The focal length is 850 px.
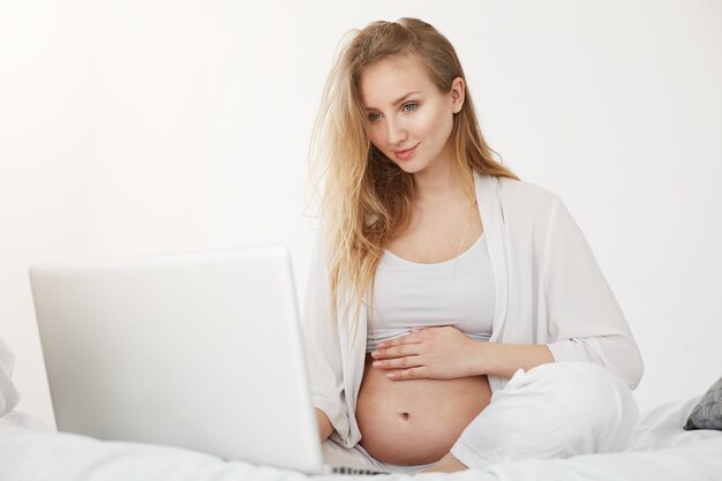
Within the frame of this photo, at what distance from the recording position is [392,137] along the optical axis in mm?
1801

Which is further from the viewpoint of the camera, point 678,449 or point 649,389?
point 649,389

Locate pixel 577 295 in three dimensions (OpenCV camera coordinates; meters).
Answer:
(0.45, 0.12, 1.77)

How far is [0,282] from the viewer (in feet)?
12.3

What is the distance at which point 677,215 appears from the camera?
128 inches

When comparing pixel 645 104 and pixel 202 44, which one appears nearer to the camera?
pixel 645 104

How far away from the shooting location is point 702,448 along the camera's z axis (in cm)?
127

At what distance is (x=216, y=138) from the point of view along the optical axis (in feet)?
13.5

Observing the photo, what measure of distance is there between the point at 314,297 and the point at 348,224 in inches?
7.2

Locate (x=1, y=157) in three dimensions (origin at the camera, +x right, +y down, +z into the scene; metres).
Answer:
(-1.58, -0.37, 3.74)

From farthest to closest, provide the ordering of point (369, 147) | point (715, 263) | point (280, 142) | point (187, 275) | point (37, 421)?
point (280, 142) → point (715, 263) → point (369, 147) → point (37, 421) → point (187, 275)

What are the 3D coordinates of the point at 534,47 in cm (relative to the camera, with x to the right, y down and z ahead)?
(71, -79, 347)

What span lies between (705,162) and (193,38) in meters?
2.47

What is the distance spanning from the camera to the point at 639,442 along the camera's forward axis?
169cm

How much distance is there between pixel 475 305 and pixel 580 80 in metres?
1.90

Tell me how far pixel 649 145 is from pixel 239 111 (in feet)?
6.20

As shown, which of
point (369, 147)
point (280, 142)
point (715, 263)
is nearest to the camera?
point (369, 147)

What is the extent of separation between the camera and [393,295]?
71.9 inches

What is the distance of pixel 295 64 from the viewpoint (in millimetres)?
3965

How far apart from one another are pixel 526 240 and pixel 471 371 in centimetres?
33

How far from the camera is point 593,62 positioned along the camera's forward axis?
338 cm

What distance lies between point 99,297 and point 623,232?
253cm

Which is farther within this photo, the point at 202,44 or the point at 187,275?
the point at 202,44
